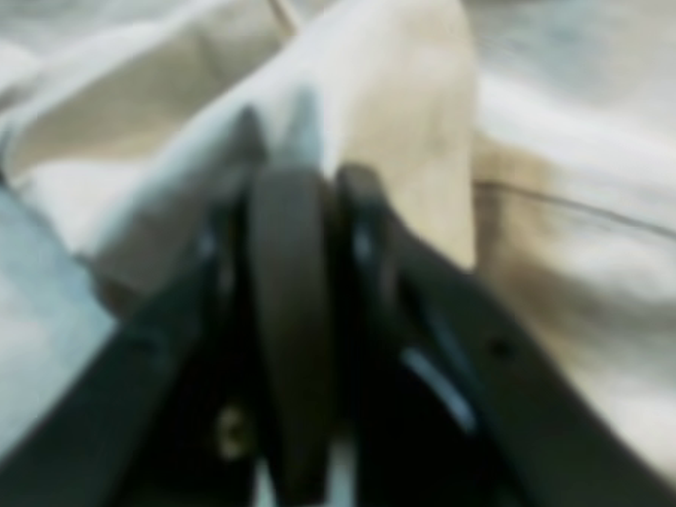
[request] Is pixel [329, 334] more distant from the camera than 21 centimetres?
A. No
B. Yes
[reply] A.
[request] Where along the depth axis is pixel [297, 319], counting from the camera?
A. 4.9 centimetres
B. 2.6 centimetres
C. 1.3 centimetres
D. 9.6 centimetres
[reply] D.
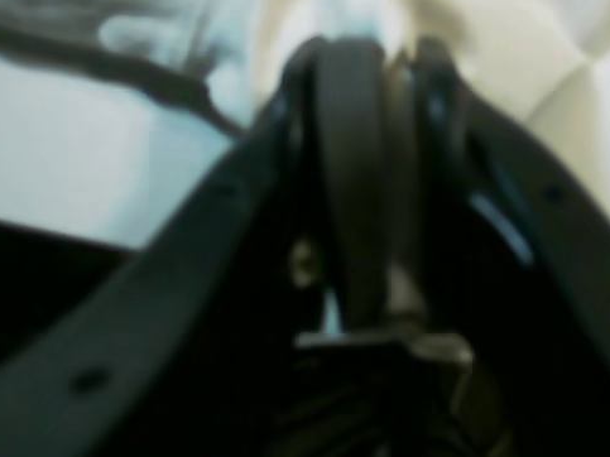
[request] Is pixel [361, 176] more distant from the camera than 4 centimetres?
A. Yes
B. No
[reply] A.
[request] Where along the depth axis is pixel [566, 208], counting from the camera?
A. 12.4 centimetres
B. 7.7 centimetres
C. 19.8 centimetres
D. 4.8 centimetres
[reply] B.
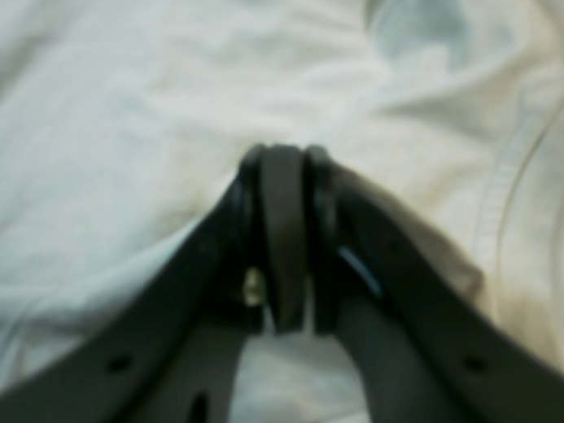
[request] Is pixel [513, 37] more distant from the camera than 15 centimetres?
A. No
B. Yes
[reply] B.
[request] Where along the depth axis is pixel [233, 86], counting from the camera?
A. 22.8 centimetres
B. 39.0 centimetres
[reply] A.
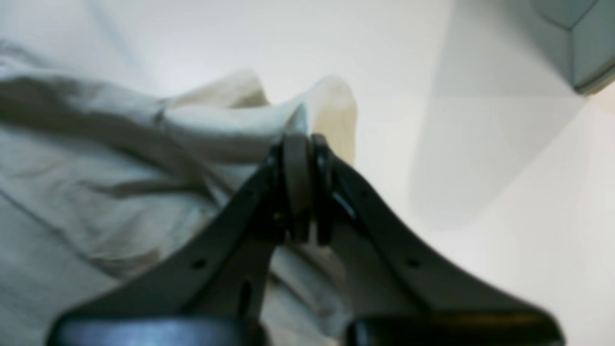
[request] Is pixel [258, 36] more distant from the camera than 10 centimetres?
A. No
B. Yes
[reply] B.
[request] Where along the depth axis is pixel [82, 157], counting from the camera?
A. 24.1 centimetres
B. 41.5 centimetres
[reply] A.
